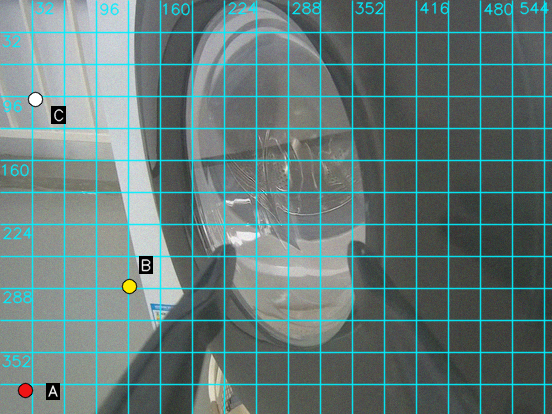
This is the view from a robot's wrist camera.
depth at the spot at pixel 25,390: 0.528 m.
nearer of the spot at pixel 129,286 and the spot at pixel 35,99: The spot at pixel 129,286.
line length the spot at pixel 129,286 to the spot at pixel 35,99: 0.903 m.
